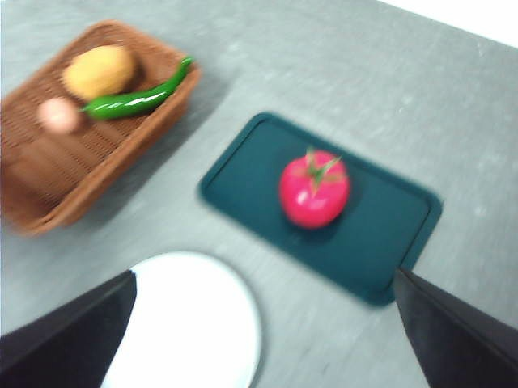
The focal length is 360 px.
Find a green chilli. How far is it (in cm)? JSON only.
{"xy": [136, 99], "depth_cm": 48.4}
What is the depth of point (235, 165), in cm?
47.8
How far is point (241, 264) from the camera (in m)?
0.424
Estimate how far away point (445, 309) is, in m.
0.093
